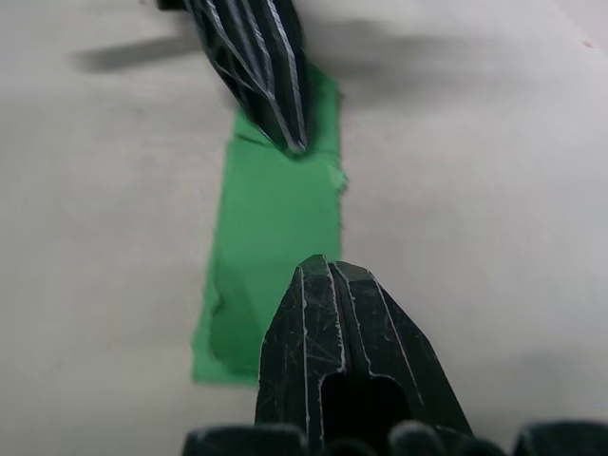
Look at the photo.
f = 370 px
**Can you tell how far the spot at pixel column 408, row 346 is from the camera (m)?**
Approx. 0.064 meters.

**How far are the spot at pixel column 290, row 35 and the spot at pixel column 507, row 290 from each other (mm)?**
Approx. 102 millimeters.

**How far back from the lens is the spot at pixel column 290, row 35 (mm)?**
Approx. 114 millimeters.

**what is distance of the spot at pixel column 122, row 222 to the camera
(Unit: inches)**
Approx. 4.3 inches.

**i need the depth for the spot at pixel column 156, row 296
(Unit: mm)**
Approx. 99 millimeters.

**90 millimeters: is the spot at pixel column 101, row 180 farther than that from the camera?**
Yep.

